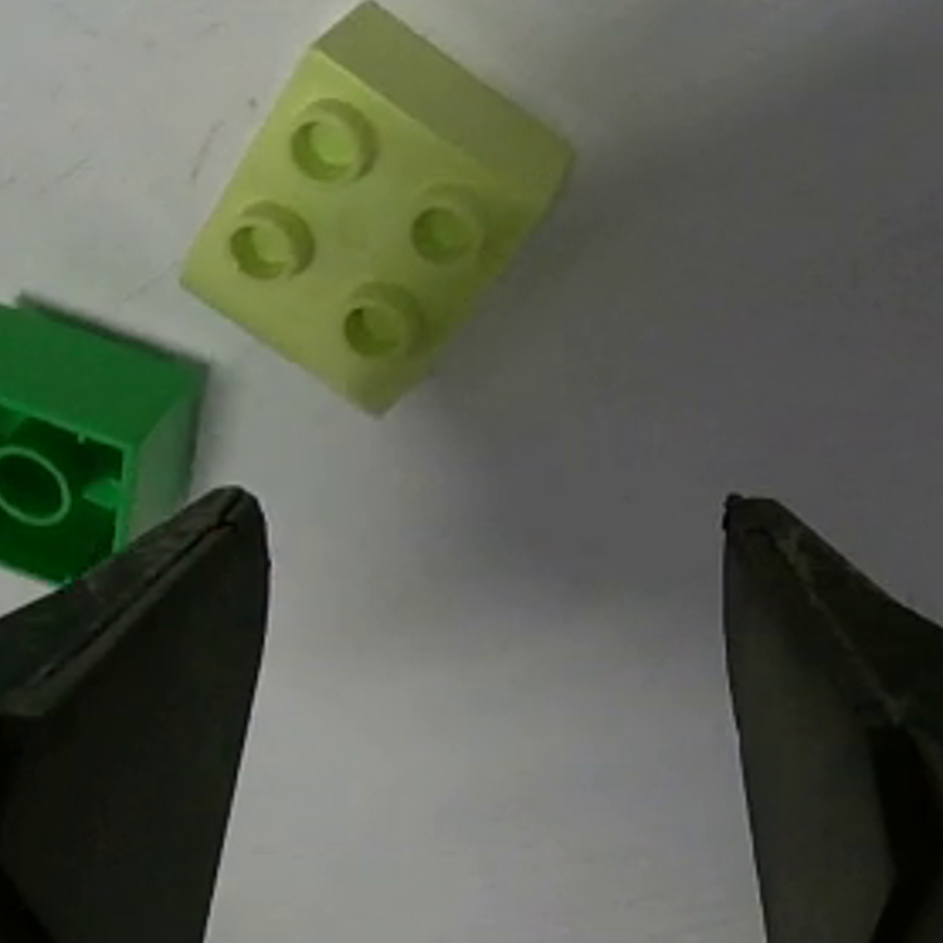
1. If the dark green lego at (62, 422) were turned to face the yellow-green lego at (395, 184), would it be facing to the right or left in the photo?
right
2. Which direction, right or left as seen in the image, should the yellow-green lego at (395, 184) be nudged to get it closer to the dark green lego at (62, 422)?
left
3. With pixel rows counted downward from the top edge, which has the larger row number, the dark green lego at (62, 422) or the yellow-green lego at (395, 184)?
the dark green lego
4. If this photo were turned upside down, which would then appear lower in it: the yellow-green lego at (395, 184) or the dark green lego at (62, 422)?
the yellow-green lego
